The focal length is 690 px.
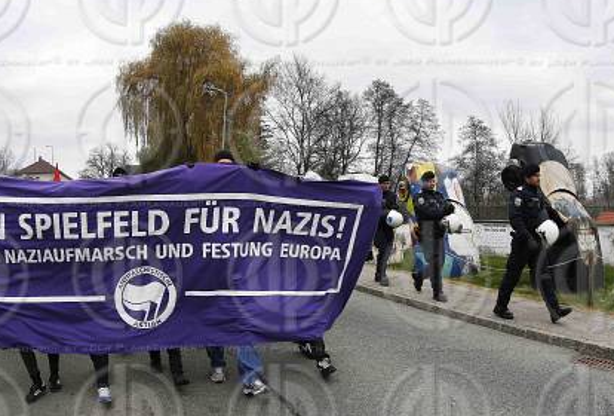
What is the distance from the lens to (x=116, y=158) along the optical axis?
2618 inches

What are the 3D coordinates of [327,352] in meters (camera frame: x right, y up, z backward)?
(0.21, -1.47, -6.99)

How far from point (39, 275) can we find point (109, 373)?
109 centimetres

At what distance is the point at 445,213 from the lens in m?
10.2

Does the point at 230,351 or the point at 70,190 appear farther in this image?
the point at 230,351

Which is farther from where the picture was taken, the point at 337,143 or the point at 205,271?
the point at 337,143

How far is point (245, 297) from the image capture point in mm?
5691

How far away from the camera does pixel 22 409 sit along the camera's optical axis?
19.0ft

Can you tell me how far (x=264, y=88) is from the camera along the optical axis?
41.7 metres

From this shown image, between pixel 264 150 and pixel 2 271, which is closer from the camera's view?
pixel 2 271

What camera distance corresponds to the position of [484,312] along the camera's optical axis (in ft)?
31.4

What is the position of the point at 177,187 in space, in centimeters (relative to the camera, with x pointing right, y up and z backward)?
(-104, 16, -567)

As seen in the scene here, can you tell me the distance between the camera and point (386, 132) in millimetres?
58441

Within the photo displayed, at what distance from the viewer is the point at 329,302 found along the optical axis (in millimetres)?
5902

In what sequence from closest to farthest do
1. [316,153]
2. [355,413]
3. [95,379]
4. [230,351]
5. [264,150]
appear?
[355,413], [95,379], [230,351], [264,150], [316,153]

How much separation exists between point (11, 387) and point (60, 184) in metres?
2.10

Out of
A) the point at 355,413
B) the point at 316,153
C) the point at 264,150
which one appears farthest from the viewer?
the point at 316,153

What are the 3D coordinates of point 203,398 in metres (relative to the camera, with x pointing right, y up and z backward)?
(-0.87, -1.62, -5.90)

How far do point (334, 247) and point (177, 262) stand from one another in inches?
52.1

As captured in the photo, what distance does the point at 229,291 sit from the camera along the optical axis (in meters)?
5.68

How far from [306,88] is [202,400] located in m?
54.1

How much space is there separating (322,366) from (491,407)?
165 centimetres

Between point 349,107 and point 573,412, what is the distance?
53818 mm
